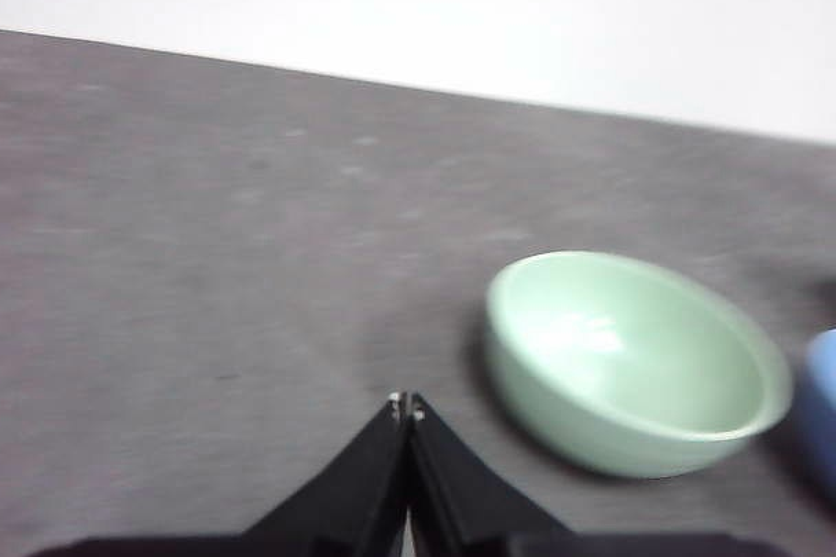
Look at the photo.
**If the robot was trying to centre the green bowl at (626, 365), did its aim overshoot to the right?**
No.

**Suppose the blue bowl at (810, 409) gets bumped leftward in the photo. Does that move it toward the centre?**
Yes.

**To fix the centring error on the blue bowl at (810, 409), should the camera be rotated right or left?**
Right.

